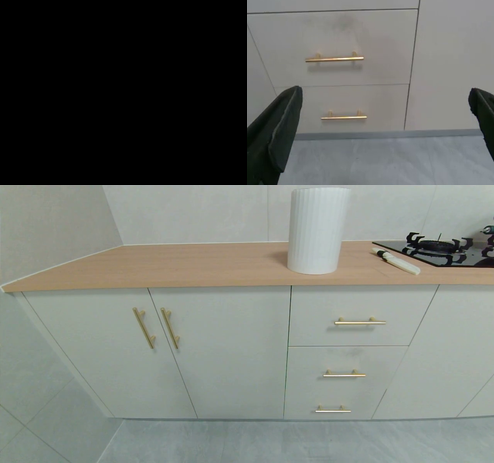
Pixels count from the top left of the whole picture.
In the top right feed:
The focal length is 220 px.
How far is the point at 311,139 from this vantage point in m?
0.91

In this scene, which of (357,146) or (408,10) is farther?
(357,146)

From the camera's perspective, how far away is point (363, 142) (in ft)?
2.90

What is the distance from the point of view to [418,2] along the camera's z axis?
49.9cm

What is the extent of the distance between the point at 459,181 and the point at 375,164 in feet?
0.98

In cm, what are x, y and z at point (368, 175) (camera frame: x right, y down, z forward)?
(-0.8, 30.3, 79.0)

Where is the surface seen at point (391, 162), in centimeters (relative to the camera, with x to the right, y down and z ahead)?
(7.8, 26.5, 81.7)

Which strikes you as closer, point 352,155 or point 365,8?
point 365,8

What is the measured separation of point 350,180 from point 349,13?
22.39 inches

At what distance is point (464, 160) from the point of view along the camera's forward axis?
80.5 centimetres

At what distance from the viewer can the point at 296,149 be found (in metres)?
0.89

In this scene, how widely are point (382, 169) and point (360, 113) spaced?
23.0 centimetres

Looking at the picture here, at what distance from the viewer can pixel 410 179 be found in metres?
0.77

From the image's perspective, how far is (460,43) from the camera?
0.57 meters

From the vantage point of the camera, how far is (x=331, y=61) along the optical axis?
1.976 feet

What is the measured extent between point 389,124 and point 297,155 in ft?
1.27

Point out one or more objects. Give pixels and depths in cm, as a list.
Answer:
- drawer handles [334,59]: 58.2 cm
